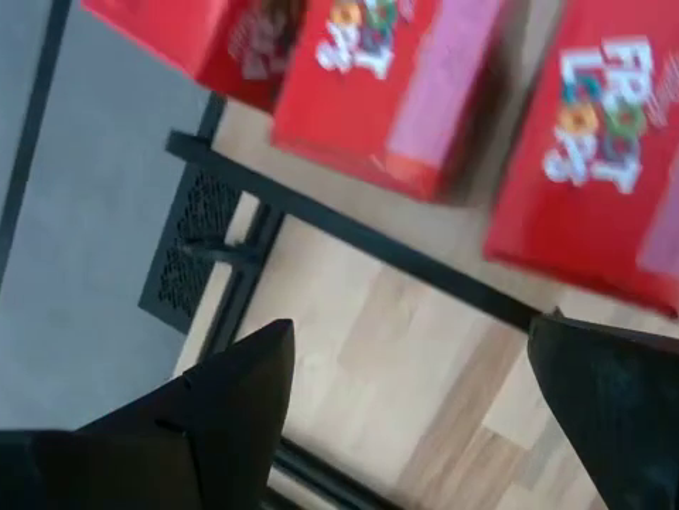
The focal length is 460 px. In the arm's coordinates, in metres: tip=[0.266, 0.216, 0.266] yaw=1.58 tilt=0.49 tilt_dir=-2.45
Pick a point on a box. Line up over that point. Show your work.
Box: at (664, 71)
Spot straight below the gripper: (461, 310)
Gap right in the picture ≈ 0.053 m
Gap up in the picture ≈ 0.055 m
Picture right, in the arm's axes = (cos(yaw), sin(yaw)) = (cos(1.58), sin(1.58)) = (-0.009, 1.000)
Picture up, in the arm's axes = (-sin(yaw), cos(yaw)) = (-1.000, -0.009)
Move = gap right × picture right + gap up × picture up = 0.053 × (-0.009, 1.000) + 0.055 × (-1.000, -0.009) = (-0.055, 0.053) m
Target = tip + move = (0.266, 0.216) + (-0.055, 0.053) = (0.211, 0.269) m
Length of the move = √((-0.055)² + 0.053²) = 0.076 m
Lined up before moving (within 0.02 m)? 0.076 ≥ 0.02, so no
